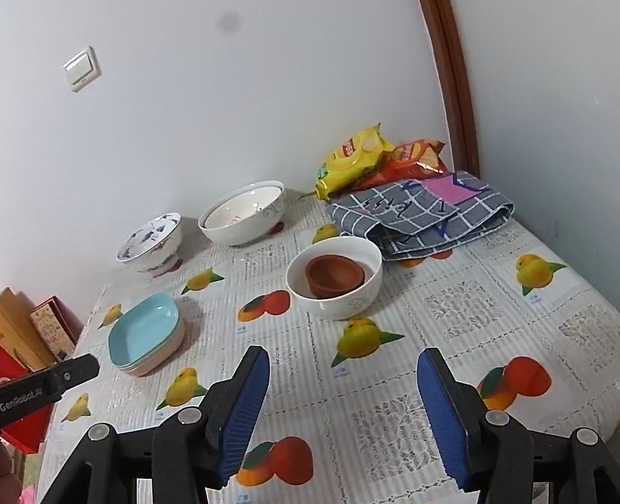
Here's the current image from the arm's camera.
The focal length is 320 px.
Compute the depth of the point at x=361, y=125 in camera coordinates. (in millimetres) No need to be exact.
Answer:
Estimated at 710 millimeters.
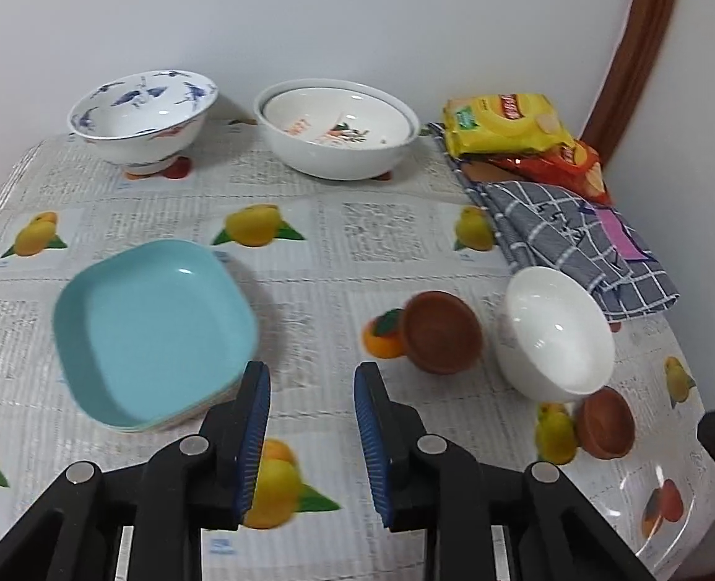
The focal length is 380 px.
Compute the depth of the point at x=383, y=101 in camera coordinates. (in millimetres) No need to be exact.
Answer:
Estimated at 466 millimeters.
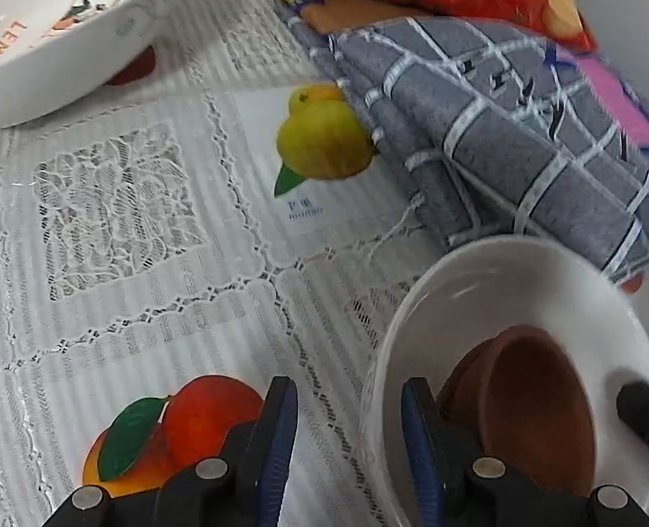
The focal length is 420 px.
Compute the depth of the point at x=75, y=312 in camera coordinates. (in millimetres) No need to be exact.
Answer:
Estimated at 156 millimeters.
